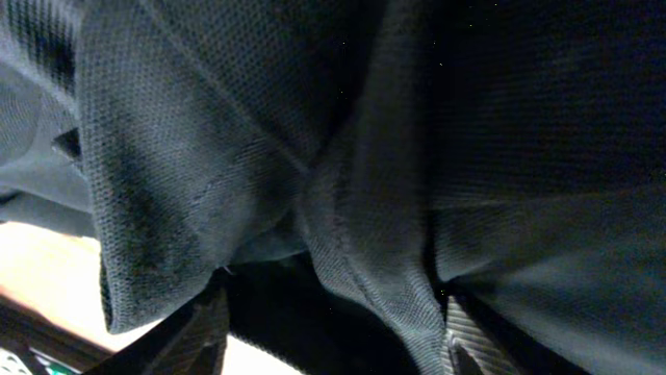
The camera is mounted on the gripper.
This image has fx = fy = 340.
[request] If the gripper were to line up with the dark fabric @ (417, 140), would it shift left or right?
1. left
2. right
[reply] 2.
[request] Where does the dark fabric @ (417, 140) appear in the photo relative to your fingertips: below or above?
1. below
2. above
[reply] 2.
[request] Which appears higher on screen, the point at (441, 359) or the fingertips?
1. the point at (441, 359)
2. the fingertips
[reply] 2.
